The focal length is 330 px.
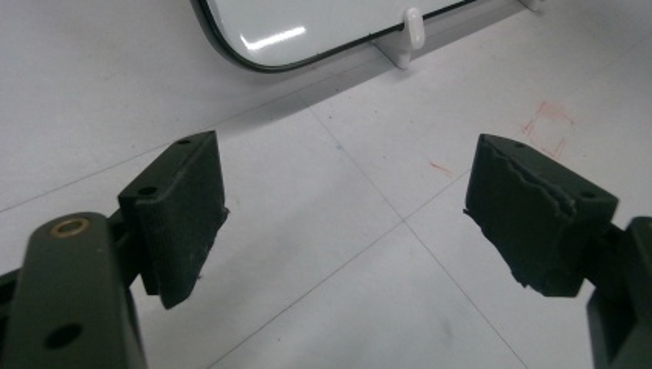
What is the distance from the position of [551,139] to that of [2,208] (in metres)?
0.289

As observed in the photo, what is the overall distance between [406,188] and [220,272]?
3.90 inches

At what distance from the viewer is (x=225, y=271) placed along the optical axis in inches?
5.31

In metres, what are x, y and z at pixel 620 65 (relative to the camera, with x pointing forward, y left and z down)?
(0.283, -0.251, -0.102)

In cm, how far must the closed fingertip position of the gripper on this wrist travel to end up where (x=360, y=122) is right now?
8.8

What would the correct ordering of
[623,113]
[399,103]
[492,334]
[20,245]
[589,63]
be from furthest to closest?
1. [589,63]
2. [623,113]
3. [399,103]
4. [492,334]
5. [20,245]

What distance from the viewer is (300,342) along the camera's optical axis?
12.8 centimetres

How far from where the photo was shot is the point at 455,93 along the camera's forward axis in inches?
8.61

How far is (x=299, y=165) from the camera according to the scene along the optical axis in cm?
16.7

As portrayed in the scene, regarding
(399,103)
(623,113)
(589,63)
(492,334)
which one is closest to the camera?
(492,334)

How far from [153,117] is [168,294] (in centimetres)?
11.5

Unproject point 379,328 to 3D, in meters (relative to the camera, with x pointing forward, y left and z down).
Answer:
(0.136, -0.022, 0.059)

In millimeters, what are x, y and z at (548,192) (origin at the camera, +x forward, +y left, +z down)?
(74, -50, 2)

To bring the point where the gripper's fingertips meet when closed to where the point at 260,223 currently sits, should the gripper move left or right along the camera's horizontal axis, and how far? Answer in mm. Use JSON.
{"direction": "left", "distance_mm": 34}

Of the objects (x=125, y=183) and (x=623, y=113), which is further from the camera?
(x=623, y=113)

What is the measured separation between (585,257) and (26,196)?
187 millimetres

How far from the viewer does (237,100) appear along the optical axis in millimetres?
178

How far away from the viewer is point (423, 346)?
13.6 cm

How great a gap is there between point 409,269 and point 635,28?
1.203ft

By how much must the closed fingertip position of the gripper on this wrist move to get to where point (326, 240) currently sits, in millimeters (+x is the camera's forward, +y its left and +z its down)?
(43, 4, 30)

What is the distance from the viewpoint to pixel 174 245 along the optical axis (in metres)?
0.073

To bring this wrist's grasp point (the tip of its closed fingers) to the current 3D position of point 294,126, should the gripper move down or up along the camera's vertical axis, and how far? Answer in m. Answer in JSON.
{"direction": "up", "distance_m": 0.026}

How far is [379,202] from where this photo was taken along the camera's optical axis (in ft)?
0.546

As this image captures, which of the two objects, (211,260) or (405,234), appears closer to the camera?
(211,260)

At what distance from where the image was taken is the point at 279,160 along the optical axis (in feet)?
0.543

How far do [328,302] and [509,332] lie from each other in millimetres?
83

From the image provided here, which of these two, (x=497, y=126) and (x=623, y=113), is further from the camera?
(x=623, y=113)
